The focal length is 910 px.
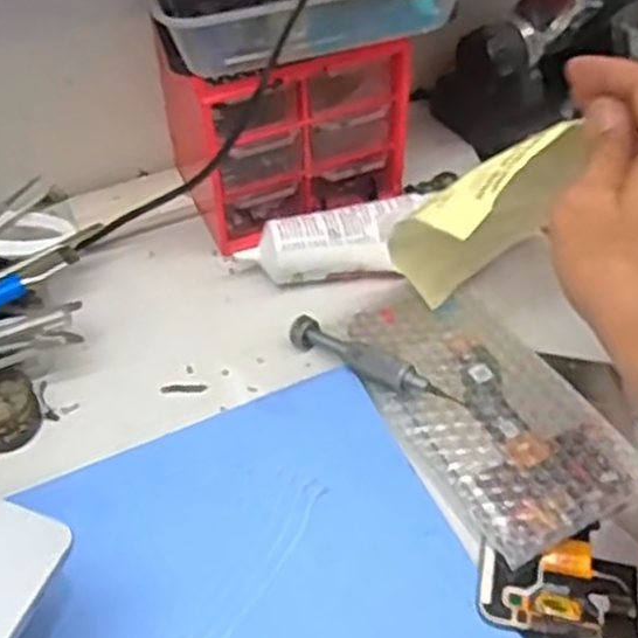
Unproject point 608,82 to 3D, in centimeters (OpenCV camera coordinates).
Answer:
(12.7, -10.4, 40.6)

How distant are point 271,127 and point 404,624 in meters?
0.277

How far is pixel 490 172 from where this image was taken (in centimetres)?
42.3

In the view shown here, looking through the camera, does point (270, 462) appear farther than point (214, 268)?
No

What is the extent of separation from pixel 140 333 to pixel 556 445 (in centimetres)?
23.8

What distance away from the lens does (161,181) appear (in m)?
0.605

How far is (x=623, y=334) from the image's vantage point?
36.5 centimetres

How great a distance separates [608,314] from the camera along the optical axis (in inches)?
14.44

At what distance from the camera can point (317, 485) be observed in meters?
0.448

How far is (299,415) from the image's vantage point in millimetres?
473

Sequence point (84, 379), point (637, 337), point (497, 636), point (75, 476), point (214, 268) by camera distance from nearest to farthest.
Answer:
point (637, 337)
point (497, 636)
point (75, 476)
point (84, 379)
point (214, 268)

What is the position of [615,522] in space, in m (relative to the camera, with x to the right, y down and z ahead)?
(0.137, 0.095, 0.434)

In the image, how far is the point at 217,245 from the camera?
56.4 centimetres

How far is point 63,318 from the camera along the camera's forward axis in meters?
0.478

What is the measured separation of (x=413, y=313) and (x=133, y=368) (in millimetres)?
161

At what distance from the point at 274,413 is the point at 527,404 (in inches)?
5.10

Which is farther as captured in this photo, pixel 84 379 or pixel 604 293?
pixel 84 379

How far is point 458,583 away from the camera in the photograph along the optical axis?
416 mm

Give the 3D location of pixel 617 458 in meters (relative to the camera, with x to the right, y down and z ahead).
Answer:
(0.143, 0.067, 0.449)

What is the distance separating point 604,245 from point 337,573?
186mm

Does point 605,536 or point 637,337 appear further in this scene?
point 605,536

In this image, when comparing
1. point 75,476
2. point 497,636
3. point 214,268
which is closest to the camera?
point 497,636

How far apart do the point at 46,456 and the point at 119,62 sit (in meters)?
0.255
